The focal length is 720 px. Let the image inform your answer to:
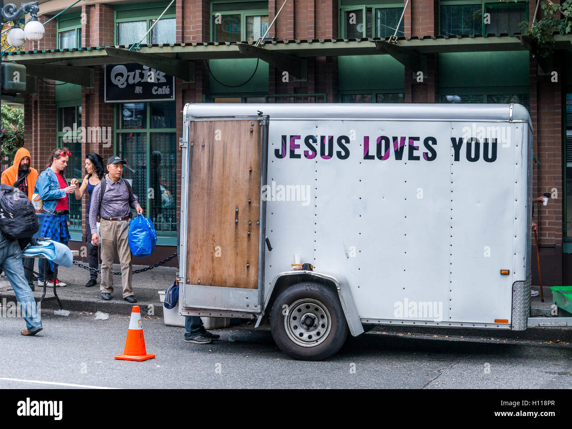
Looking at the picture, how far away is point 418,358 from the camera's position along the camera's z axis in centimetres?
782

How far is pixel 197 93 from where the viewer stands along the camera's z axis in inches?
533

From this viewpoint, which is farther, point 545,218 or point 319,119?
point 545,218

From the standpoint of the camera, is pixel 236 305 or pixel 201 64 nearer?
pixel 236 305

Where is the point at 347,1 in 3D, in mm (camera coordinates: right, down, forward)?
(1115, -3888, 13133)

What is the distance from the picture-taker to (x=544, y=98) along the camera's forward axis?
11.8 metres

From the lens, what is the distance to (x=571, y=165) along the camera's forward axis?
1209 cm

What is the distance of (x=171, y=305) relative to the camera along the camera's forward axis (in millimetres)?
8320

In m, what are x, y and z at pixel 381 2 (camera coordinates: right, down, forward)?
(1.72, -3.82, 12.98)

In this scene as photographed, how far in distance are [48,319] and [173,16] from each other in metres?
6.91

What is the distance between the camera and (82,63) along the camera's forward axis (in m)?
13.5

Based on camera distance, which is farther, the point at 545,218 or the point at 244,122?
the point at 545,218

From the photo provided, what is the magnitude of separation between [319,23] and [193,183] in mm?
6382

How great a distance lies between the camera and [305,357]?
749cm

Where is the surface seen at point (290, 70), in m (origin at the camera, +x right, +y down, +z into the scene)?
(0.08, -2.54, 12.74)

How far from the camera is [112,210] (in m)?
10.3

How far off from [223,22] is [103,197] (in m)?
5.15

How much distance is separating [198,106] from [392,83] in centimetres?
590

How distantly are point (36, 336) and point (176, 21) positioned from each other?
24.2 ft

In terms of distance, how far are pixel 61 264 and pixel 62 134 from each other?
6813 millimetres

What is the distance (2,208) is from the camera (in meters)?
8.22
